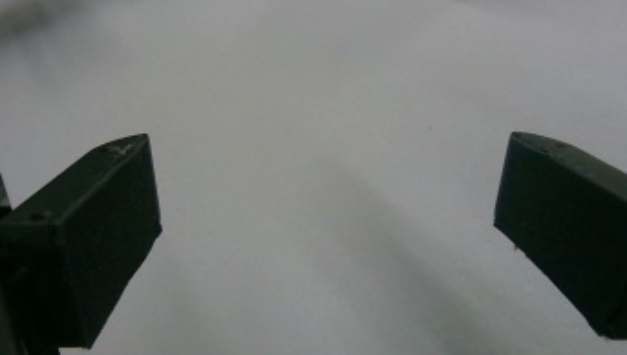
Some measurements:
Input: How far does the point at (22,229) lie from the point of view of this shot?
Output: About 60 mm.
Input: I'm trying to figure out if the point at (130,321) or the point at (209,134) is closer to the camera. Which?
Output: The point at (130,321).
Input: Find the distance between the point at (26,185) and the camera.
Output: About 240 mm.
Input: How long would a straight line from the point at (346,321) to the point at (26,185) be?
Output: About 216 mm.
